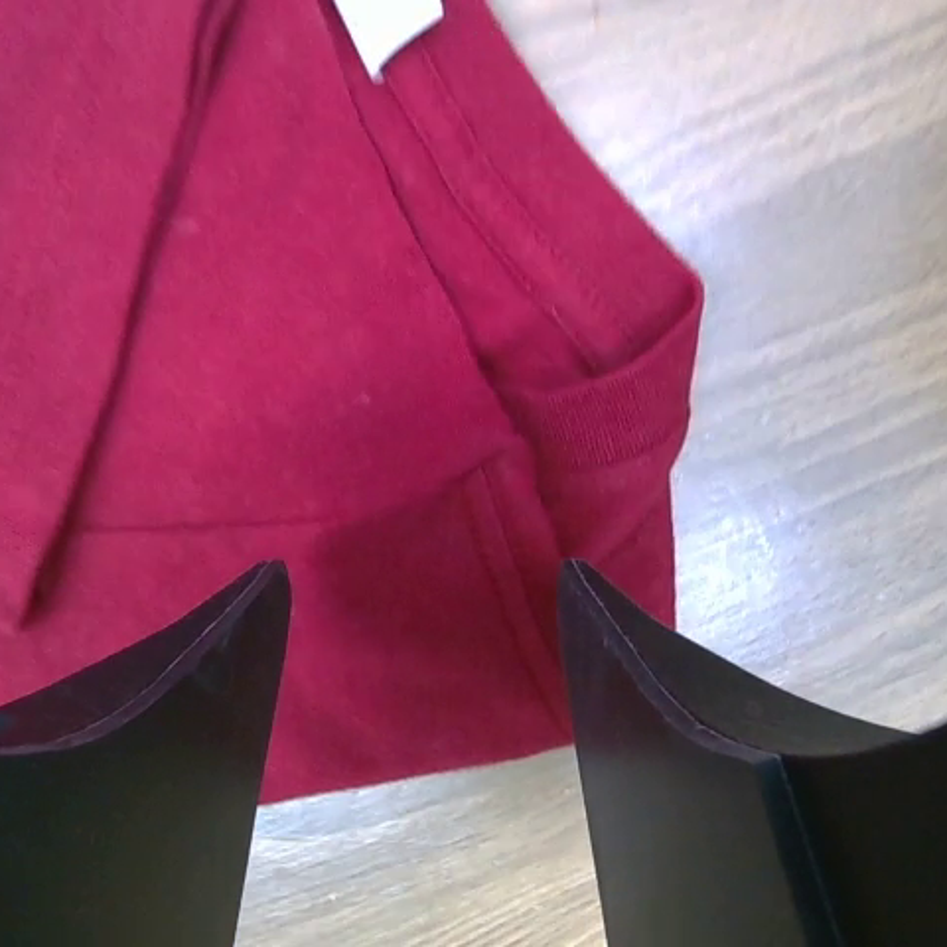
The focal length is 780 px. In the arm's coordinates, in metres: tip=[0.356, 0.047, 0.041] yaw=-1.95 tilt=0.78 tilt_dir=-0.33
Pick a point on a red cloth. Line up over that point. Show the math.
Red cloth: at (190, 300)
Where the gripper would land: (428, 555)
Gap right in the image: about -0.050 m
Gap up in the image: about 0.056 m
Image right, in the arm's axes = (cos(yaw), sin(yaw)) = (cos(-1.95), sin(-1.95)) = (-0.370, -0.929)
Image up, in the arm's axes = (-sin(yaw), cos(yaw)) = (0.929, -0.370)
Move = gap right * image right + gap up * image up = -0.050 * (-0.370, -0.929) + 0.056 * (0.929, -0.370) = (0.071, 0.026) m
New position = tip + move = (0.356, 0.047) + (0.071, 0.026) = (0.427, 0.073) m
Length of the move = sqrt(0.071^2 + 0.026^2) = 0.076 m
Lined up before moving (within 0.02 m)? 0.076 >= 0.02, so no
